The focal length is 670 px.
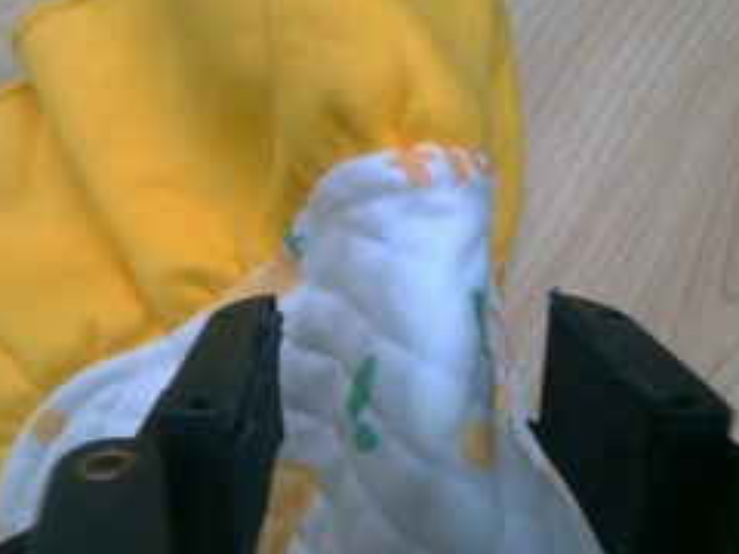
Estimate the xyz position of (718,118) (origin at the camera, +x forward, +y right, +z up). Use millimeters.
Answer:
(202, 103, 46)

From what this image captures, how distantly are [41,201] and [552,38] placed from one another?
0.16m

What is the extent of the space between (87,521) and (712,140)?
19.8 centimetres

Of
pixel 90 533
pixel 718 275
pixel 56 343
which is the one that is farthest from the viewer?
pixel 718 275

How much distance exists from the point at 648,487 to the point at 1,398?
13.9cm

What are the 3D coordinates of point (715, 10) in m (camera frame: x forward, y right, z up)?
(0.216, 0.108, 0.083)

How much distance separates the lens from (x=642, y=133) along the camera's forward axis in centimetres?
19.8

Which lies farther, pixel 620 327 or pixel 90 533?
pixel 620 327

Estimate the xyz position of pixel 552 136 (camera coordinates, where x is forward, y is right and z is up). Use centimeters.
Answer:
(19.6, 5.2, 4.0)

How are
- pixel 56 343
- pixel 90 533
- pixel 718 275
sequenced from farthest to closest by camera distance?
pixel 718 275, pixel 56 343, pixel 90 533

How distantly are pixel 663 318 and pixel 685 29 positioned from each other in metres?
0.10

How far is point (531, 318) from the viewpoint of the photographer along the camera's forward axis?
6.95 inches

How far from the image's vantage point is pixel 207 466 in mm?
70

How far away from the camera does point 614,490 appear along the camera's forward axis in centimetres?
8.0

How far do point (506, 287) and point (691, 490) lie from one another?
10.7cm

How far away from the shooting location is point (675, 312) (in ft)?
0.59

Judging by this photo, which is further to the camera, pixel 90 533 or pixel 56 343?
pixel 56 343

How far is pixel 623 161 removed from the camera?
195 mm

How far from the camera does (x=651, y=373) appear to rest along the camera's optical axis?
7.9 centimetres

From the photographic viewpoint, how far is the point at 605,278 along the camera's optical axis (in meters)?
0.18

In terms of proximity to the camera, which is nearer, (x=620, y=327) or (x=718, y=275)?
(x=620, y=327)

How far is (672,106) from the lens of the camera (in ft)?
0.66
